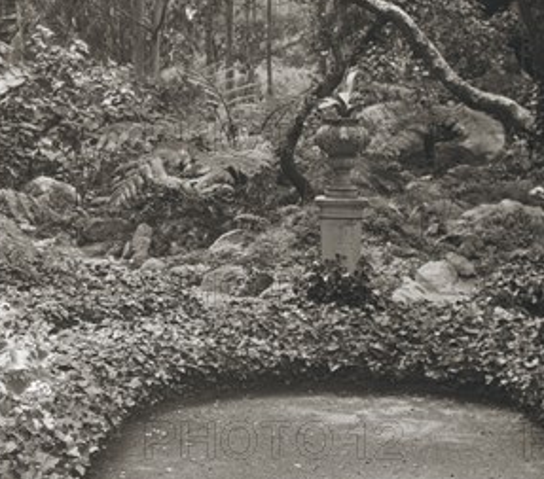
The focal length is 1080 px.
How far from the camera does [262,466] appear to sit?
6.24m

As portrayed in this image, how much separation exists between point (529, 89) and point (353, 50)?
2.77 meters

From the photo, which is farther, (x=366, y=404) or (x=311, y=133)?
(x=311, y=133)

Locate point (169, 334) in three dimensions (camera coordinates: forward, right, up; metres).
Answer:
(8.19, -0.76, -0.70)

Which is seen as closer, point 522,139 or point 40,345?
point 40,345

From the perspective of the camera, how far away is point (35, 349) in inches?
224

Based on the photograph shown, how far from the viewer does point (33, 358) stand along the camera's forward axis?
5.63 m

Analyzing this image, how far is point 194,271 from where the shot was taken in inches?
451

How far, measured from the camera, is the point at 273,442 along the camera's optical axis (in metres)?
6.72

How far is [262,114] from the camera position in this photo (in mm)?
15921

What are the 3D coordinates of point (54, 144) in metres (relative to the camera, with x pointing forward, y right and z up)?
(14.93, -2.98, 1.30)

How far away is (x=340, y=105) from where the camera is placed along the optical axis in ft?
33.3

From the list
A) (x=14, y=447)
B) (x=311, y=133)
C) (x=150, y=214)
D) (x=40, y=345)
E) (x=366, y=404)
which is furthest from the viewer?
(x=311, y=133)

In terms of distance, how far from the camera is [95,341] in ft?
24.7

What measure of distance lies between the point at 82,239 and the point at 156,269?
7.67 ft

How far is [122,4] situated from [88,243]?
7.90 m

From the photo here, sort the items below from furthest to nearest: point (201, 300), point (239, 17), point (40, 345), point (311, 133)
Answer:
point (239, 17), point (311, 133), point (201, 300), point (40, 345)

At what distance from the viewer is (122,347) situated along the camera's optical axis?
760 centimetres

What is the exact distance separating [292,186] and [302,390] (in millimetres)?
7141

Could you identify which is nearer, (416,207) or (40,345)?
(40,345)

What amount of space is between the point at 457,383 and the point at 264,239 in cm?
462

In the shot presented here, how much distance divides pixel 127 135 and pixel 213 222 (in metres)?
1.88

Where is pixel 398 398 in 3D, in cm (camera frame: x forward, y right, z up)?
(781, 91, -114)
